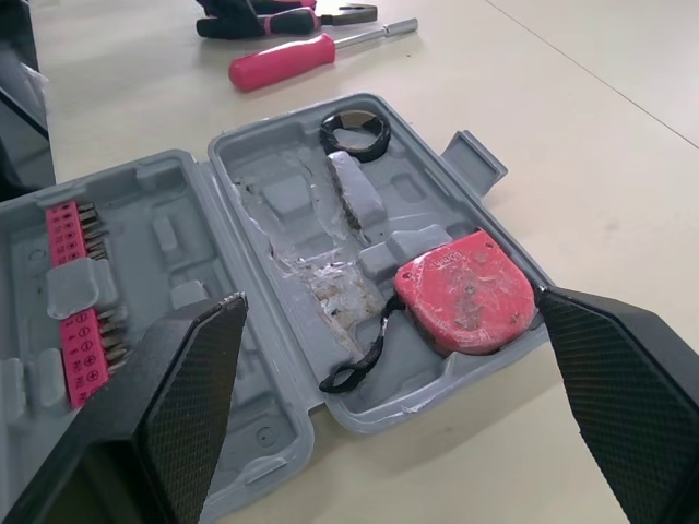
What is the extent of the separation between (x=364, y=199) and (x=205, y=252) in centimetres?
9.0

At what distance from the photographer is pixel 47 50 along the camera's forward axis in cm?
36.3

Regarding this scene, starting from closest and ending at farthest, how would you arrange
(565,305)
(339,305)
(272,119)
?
(565,305) < (339,305) < (272,119)

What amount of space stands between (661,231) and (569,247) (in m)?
0.059

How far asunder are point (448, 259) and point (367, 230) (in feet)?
0.163

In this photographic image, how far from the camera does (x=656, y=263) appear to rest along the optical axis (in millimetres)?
238

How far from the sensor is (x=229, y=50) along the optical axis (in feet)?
1.212

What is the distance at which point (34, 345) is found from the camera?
7.50 inches

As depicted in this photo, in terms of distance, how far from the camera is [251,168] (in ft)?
0.897

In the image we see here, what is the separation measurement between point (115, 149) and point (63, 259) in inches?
4.35

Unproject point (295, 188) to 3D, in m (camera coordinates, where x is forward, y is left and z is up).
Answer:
(0.259, 0.034, 0.044)

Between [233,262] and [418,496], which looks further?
[233,262]

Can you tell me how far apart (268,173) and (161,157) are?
2.46 inches

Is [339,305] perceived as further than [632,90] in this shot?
No

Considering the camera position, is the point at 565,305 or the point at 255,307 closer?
the point at 565,305

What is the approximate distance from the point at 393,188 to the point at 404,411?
0.445 ft

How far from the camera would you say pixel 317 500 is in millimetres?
163

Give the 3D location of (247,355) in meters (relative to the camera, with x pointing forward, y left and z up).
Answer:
(0.187, 0.046, -0.041)

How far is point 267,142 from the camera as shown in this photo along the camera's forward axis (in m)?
0.278

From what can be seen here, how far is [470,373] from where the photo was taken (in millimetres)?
178

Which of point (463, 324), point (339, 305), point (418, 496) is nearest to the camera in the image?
point (418, 496)

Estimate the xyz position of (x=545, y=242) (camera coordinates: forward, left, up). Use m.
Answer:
(0.246, -0.111, 0.011)

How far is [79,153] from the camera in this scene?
287 mm
